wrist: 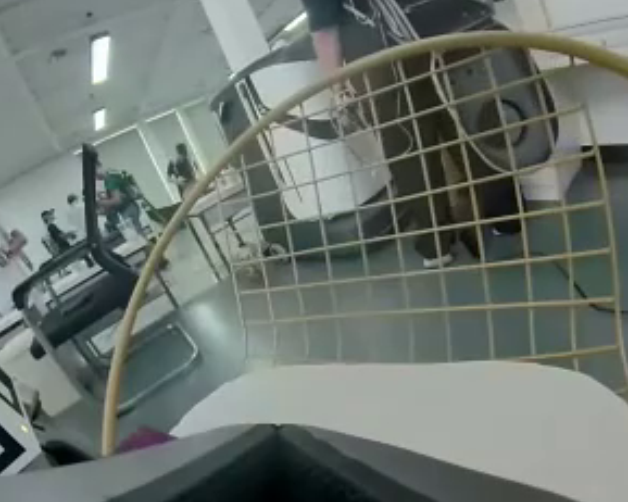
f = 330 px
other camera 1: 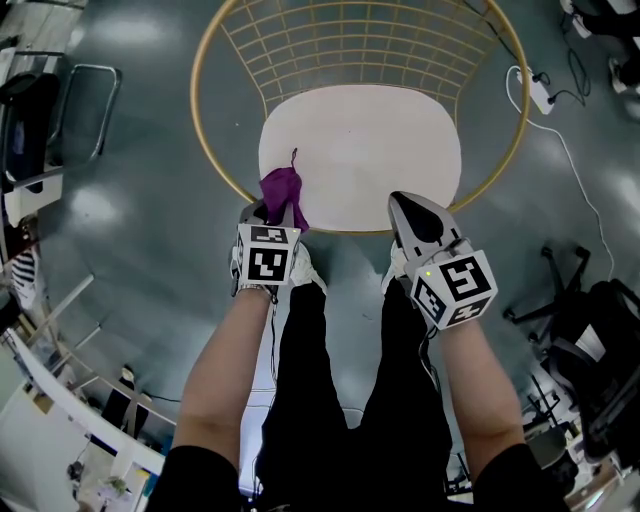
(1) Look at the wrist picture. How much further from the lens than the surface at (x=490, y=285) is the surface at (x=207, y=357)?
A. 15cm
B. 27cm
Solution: B
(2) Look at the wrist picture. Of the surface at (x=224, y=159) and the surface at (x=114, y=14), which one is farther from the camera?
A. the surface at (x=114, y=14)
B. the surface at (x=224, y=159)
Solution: A
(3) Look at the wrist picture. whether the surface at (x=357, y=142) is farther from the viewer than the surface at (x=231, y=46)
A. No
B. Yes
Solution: A
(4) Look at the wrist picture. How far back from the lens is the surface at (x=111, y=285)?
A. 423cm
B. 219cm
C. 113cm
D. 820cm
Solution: C
